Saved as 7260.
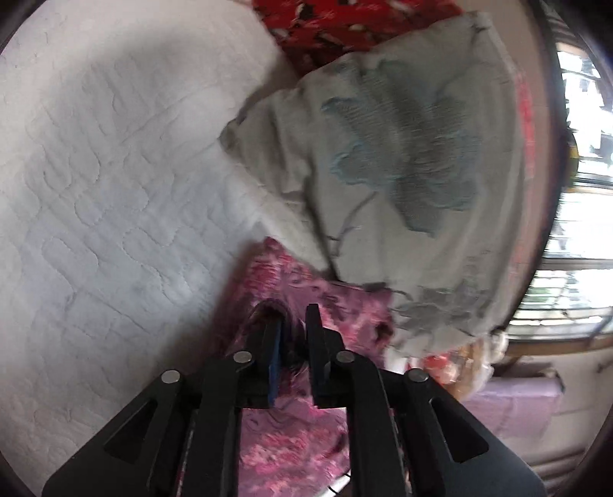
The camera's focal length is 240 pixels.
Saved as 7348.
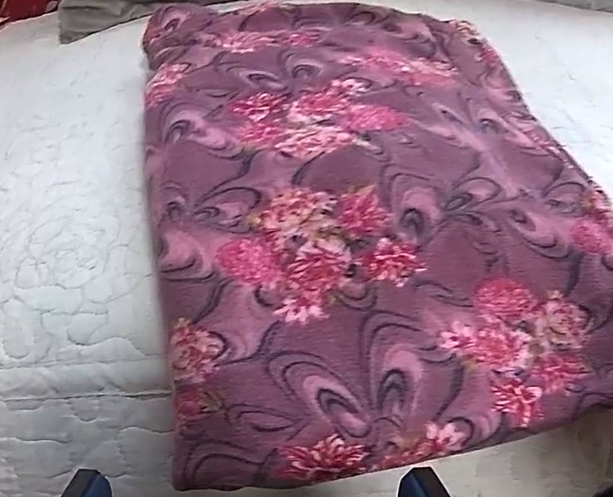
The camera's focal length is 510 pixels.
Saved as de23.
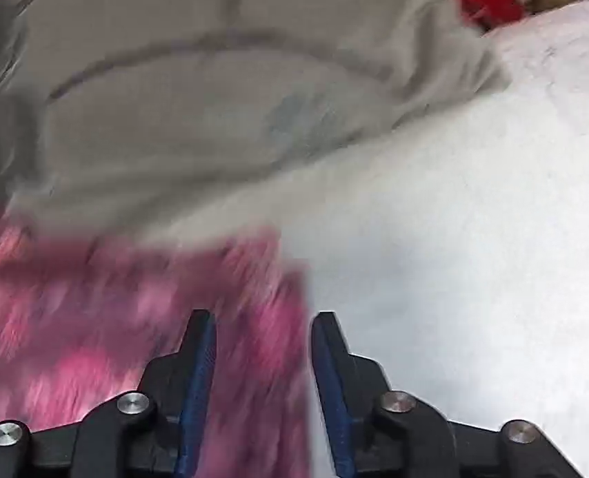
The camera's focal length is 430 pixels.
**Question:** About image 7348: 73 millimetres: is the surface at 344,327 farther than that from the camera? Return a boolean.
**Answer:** True

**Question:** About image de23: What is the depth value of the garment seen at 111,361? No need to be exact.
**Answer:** 155 millimetres

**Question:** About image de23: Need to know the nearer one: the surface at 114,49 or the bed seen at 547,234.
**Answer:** The bed seen at 547,234

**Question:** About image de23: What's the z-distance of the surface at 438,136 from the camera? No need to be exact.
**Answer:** 210 millimetres

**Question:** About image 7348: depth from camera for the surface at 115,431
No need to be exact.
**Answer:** 168 millimetres

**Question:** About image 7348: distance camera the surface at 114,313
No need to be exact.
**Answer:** 201 millimetres

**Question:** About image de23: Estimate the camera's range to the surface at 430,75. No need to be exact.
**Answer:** 207 millimetres

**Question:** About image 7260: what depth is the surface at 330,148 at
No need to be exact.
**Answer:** 188 millimetres

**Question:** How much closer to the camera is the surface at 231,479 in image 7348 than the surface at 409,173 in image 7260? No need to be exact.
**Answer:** 53 millimetres

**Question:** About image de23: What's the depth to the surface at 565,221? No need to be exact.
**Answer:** 155 millimetres

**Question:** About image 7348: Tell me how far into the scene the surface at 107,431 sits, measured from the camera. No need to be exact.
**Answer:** 168 millimetres

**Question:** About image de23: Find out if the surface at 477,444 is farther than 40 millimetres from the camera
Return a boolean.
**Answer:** True

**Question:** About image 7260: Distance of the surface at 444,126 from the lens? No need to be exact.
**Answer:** 159 millimetres

